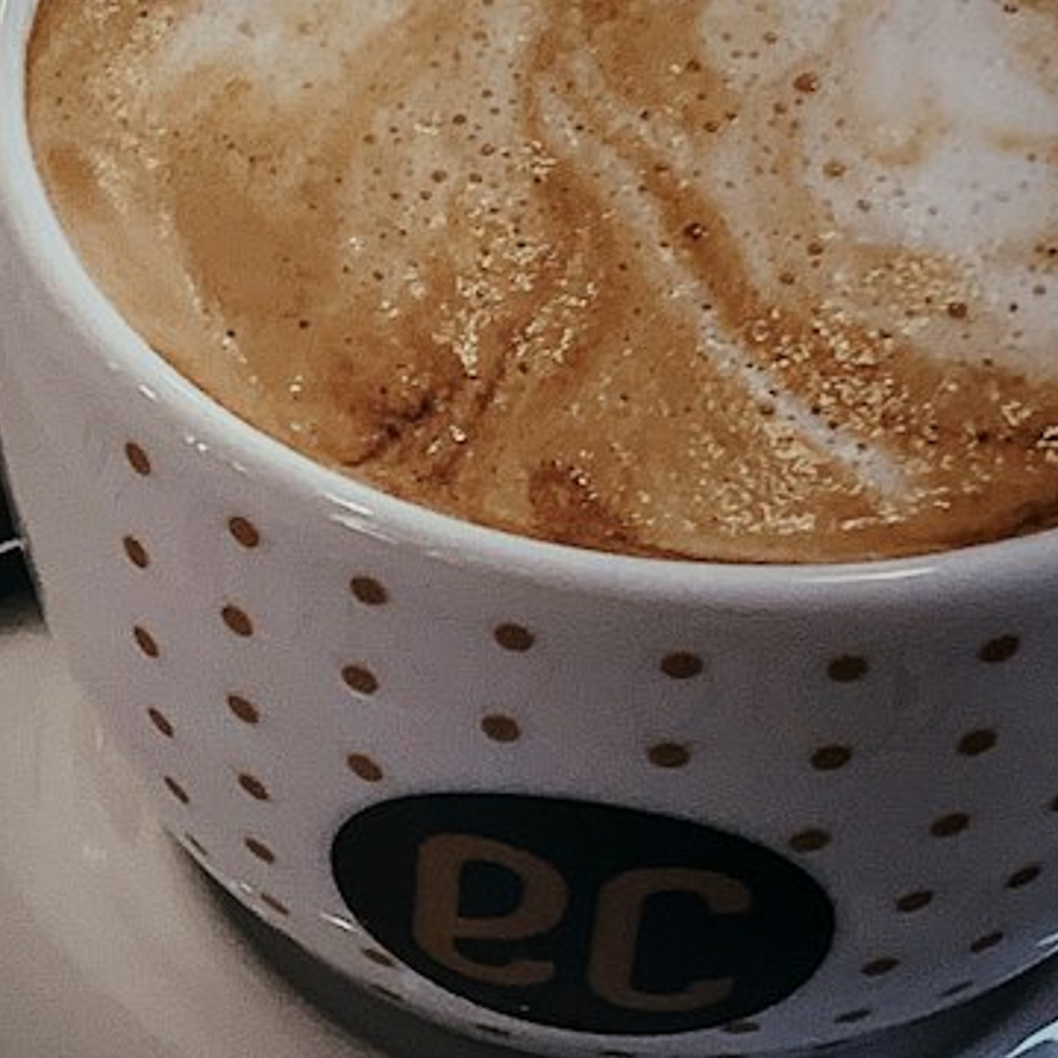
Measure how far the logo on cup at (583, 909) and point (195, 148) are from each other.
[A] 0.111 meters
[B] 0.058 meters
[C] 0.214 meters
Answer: B
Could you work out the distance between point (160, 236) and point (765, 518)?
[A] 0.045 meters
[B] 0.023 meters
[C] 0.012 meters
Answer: A
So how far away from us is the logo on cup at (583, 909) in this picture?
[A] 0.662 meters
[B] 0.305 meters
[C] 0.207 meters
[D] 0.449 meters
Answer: B
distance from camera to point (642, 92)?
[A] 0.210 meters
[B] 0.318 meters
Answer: B
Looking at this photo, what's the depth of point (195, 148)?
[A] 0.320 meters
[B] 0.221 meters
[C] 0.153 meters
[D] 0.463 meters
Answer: A
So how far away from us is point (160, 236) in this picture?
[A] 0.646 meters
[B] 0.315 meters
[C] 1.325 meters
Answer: B
